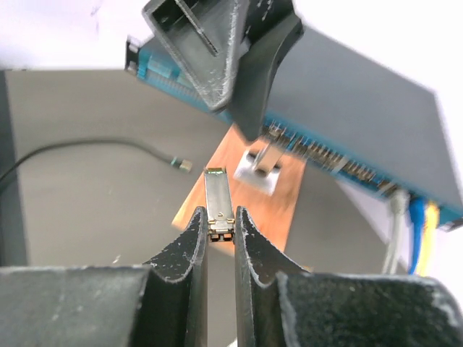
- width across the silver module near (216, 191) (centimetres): 1.3
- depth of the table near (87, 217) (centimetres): 50.3
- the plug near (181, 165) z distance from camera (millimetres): 635
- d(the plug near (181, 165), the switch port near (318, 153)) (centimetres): 36.3
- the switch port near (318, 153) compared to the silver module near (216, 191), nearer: silver module
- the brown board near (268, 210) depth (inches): 24.4
